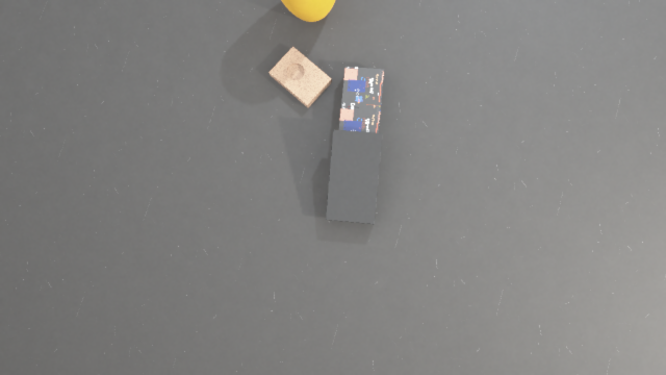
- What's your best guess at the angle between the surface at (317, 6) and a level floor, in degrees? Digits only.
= 85
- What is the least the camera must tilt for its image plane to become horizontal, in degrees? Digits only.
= 10
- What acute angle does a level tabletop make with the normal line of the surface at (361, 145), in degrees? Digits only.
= 76
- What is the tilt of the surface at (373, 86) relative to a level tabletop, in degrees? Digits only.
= 0
